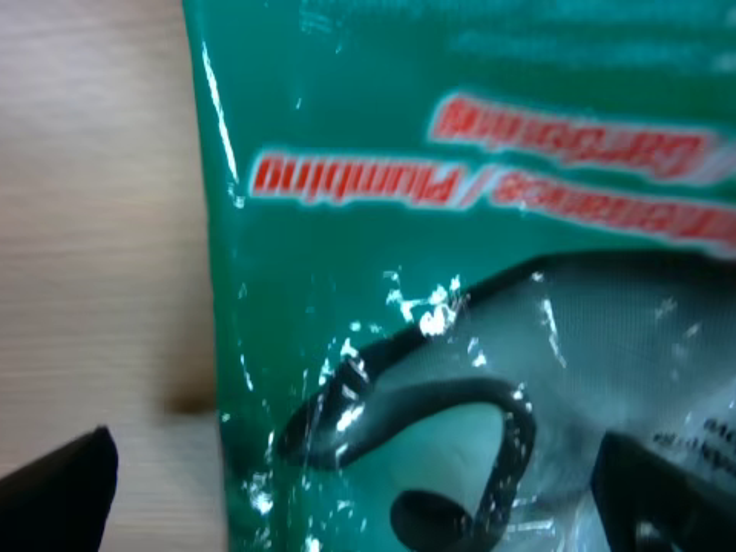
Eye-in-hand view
(1) How much distance separates the camera from the spot at (296,48), in centimetres? Number only.
Solution: 8.8
(2) How much distance separates the camera from the spot at (49,31), in centimetres? Number only.
Solution: 9.2
(3) How much distance separates the camera from the spot at (568,250), in centimetres? Number only.
Solution: 9.4
